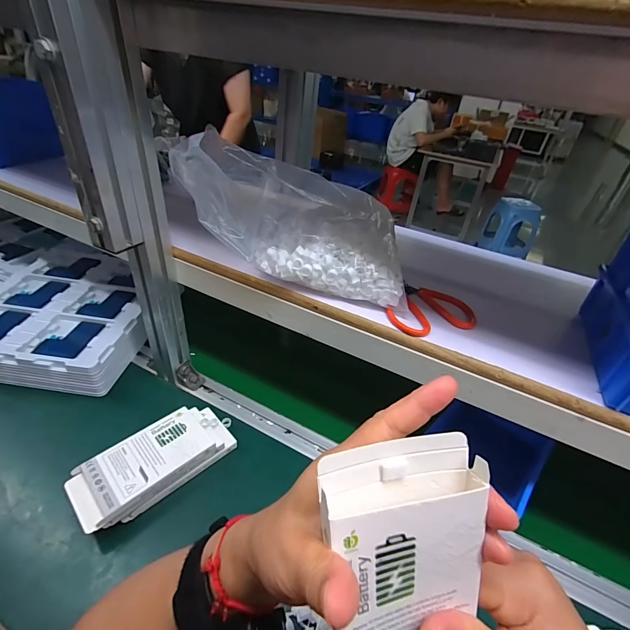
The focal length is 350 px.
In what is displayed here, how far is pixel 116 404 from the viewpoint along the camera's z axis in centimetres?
60.0

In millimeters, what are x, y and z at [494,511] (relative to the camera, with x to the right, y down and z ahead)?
(85, 93, 165)

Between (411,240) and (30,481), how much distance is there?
0.627 meters

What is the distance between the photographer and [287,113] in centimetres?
61.4

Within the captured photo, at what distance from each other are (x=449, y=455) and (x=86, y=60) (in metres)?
0.414

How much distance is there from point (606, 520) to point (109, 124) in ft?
2.608

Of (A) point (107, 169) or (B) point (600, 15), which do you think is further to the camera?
(A) point (107, 169)

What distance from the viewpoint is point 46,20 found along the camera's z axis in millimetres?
277

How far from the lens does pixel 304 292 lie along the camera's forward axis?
0.411 metres

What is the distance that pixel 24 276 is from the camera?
656mm

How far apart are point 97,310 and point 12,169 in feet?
1.025

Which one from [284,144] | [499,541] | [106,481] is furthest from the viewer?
[284,144]

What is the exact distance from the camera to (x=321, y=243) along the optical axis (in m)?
0.383

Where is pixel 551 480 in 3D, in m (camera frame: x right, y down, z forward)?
(0.384, 0.269, 0.565)

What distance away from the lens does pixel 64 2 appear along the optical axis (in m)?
0.275

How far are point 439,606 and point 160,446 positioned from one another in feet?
1.200

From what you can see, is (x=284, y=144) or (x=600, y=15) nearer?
(x=600, y=15)

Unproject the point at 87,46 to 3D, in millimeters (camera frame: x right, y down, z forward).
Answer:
(-195, -231, 300)

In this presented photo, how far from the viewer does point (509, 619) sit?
0.576ft

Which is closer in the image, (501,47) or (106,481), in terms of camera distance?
(501,47)

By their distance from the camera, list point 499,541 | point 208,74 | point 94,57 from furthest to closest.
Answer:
point 208,74 → point 94,57 → point 499,541

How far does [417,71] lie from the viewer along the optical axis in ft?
0.862

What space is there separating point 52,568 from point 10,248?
0.765 meters
